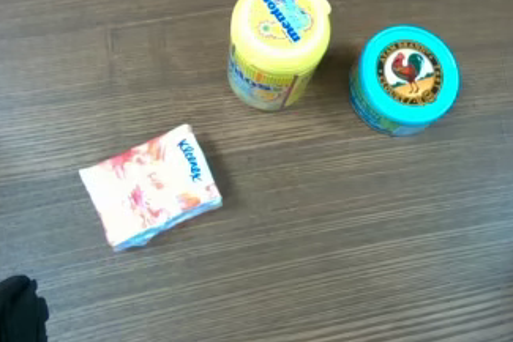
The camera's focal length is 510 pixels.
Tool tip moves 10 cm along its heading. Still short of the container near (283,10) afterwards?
Yes.

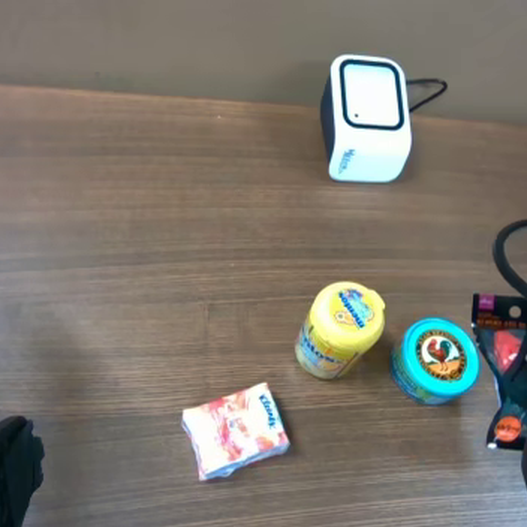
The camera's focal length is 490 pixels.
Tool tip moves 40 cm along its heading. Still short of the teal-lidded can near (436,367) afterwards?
No.

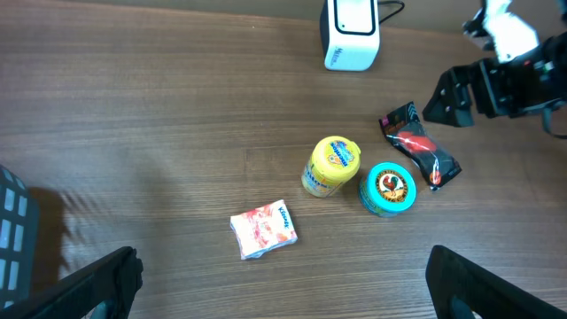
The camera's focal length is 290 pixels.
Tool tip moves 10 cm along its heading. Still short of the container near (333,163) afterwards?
Yes.

